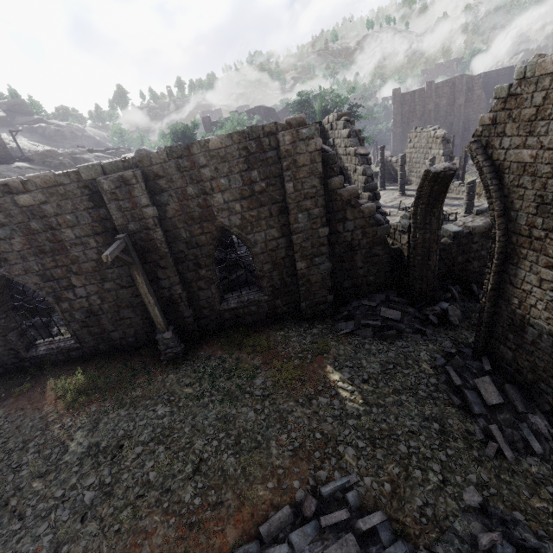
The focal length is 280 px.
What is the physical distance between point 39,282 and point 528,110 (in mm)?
14194

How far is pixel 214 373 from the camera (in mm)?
9273

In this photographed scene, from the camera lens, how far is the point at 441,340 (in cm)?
958

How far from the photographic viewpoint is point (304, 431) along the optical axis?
718 centimetres

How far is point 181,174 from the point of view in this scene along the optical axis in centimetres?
870

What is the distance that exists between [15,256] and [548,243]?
14609 mm

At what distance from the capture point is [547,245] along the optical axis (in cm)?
574

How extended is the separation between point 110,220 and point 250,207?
15.0ft

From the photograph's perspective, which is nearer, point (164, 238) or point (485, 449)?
point (485, 449)

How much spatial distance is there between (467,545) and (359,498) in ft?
6.33

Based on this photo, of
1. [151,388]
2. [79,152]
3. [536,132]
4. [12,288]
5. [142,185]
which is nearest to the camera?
[536,132]

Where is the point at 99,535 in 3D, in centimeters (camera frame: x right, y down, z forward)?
(-361, 529, 566)

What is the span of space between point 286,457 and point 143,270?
6826mm

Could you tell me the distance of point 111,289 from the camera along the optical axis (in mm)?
10008

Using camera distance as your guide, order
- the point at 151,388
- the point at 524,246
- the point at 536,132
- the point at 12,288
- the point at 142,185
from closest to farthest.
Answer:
the point at 536,132 → the point at 524,246 → the point at 142,185 → the point at 151,388 → the point at 12,288

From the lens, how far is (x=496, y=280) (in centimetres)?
705

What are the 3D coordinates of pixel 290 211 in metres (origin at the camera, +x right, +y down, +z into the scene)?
(0.49, -2.23, 9.45)

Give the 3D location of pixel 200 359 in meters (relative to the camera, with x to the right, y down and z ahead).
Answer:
(-2.76, 3.01, 9.98)

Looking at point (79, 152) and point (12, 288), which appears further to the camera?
point (79, 152)

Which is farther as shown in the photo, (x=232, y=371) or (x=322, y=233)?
(x=322, y=233)

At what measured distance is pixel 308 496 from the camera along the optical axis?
577cm

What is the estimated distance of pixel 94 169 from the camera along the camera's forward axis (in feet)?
26.9

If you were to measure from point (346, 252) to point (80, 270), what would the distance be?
9.60m
